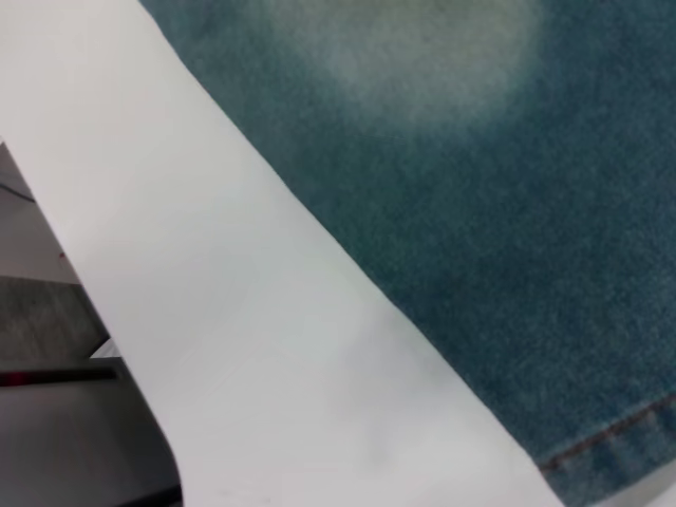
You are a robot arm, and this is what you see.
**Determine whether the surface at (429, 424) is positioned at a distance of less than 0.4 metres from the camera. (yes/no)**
Yes.

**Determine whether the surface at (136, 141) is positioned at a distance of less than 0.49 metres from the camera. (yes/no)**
Yes.

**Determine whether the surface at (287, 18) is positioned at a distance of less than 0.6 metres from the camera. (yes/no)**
Yes.

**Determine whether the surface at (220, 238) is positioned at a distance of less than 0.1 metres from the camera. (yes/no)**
No.

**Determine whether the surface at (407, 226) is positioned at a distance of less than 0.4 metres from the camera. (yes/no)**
Yes.

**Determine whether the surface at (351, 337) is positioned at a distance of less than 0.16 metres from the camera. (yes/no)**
No.

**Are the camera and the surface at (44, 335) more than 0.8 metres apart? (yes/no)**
Yes.

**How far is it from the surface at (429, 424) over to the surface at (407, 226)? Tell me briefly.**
About 0.068 metres apart.

